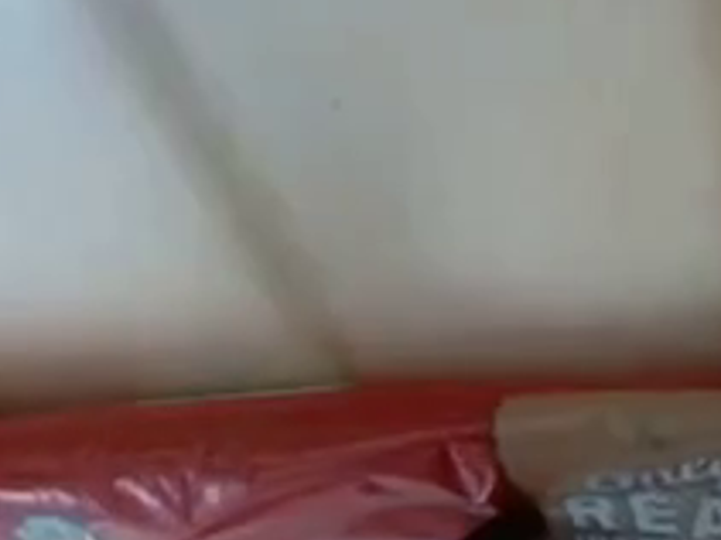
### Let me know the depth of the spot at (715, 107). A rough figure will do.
7 cm.

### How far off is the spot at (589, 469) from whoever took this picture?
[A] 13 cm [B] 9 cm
[B]

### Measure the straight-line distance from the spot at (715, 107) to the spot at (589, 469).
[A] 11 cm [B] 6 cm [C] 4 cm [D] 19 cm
[C]

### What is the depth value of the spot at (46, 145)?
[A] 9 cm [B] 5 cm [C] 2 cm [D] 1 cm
[A]

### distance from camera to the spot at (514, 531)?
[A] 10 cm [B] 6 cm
[A]

